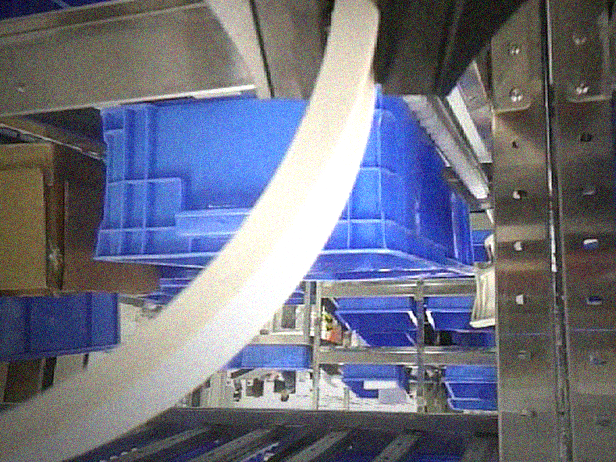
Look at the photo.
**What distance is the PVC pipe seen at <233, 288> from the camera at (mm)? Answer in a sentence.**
The camera sees the PVC pipe seen at <233, 288> at a depth of 88 millimeters.

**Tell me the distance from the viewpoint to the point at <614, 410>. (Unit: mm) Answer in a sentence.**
Seen from the camera, the point at <614, 410> lies at a depth of 505 millimeters.

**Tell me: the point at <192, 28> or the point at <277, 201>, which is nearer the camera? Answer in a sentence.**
Of the point at <277, 201> and the point at <192, 28>, the one nearer the lens is the point at <277, 201>.

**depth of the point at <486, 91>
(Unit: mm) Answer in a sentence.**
The distance from the camera to the point at <486, 91> is 596 millimeters.

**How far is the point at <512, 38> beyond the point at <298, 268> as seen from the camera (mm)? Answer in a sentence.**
The point at <512, 38> is more remote from the camera than the point at <298, 268> by 498 millimeters.

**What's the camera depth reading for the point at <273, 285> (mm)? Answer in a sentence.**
The picture puts the point at <273, 285> at a depth of 93 millimeters.

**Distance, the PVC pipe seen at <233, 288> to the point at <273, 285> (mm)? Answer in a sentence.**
Measured in 3D, the distance from the PVC pipe seen at <233, 288> to the point at <273, 285> is 7 millimeters.

